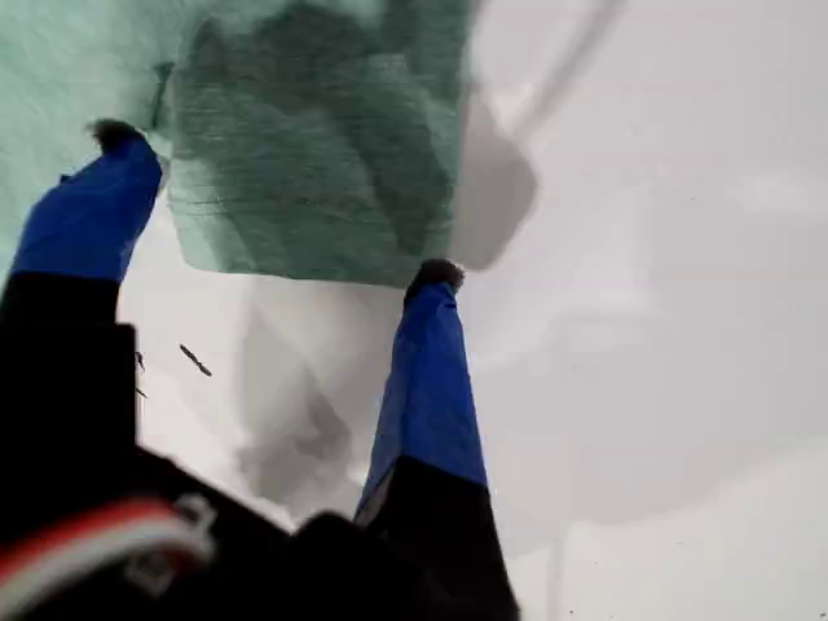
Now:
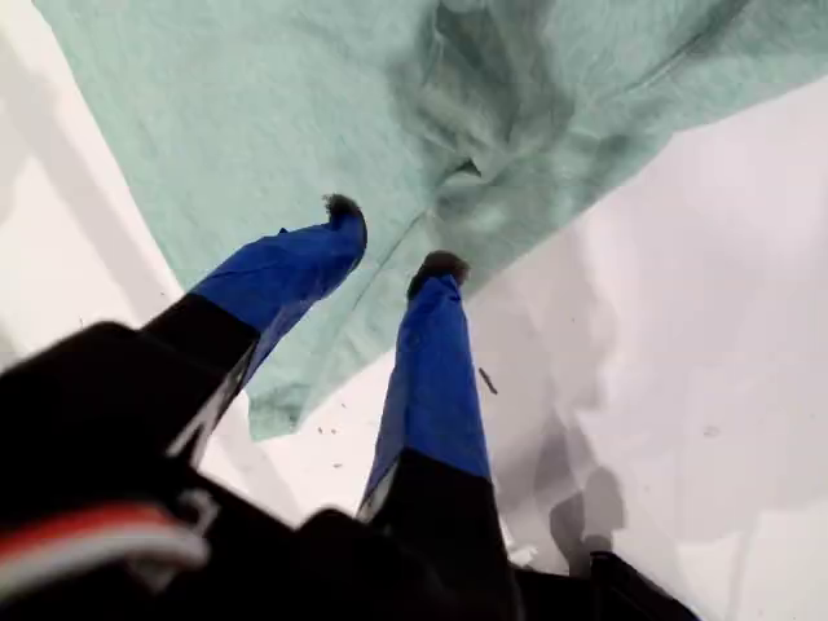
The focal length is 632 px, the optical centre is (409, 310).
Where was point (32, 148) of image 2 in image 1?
out of view
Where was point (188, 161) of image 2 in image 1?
out of view
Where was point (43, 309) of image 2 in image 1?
out of view
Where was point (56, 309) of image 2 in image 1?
out of view
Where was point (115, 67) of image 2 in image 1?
out of view
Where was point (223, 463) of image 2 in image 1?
out of view
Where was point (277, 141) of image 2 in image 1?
out of view
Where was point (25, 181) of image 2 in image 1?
out of view
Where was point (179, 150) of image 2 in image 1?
out of view
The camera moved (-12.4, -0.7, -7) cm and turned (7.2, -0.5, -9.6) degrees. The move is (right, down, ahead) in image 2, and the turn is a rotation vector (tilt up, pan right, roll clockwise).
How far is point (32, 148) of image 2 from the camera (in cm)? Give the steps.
Match in image 1: out of view, so can't triangulate
Depth by eye ≈ 34.0 cm
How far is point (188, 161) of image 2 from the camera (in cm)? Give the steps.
Match in image 1: out of view, so can't triangulate
Depth by eye ≈ 31.1 cm
